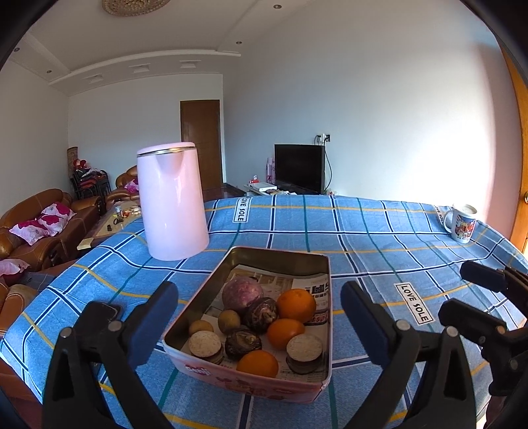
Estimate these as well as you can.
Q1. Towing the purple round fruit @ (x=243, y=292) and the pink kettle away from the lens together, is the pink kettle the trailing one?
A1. no

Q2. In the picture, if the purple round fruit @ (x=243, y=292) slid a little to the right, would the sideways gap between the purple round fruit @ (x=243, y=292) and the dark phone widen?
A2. yes

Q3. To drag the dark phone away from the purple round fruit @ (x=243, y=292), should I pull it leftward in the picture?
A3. yes

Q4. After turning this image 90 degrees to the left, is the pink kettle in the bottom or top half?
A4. bottom

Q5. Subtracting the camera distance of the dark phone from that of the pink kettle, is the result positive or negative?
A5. positive

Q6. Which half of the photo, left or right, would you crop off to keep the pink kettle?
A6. right

